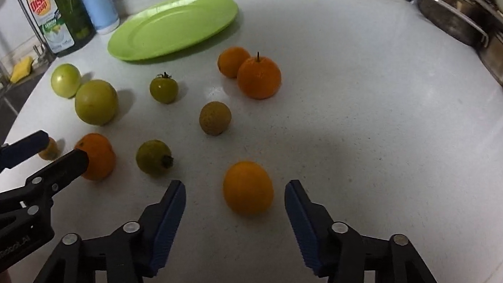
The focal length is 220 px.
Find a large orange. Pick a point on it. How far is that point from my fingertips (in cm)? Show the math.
Where the fingertips would meet: pixel (236, 185), depth ≈ 12.9 cm
Large orange: pixel (248, 191), depth ≈ 12.8 cm
Forward = object depth − fingertip depth = 12.8 − 12.9 = -0.1 cm
Right of the fingertips ≈ 0.7 cm
Down from the fingertips ≈ 0.3 cm
Distance = √(forward² + right² + down²) = √((-0.1)² + 0.7² + 0.3²) = 0.8 cm
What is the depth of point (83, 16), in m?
0.352
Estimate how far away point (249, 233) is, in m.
0.136
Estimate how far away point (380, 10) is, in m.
0.340
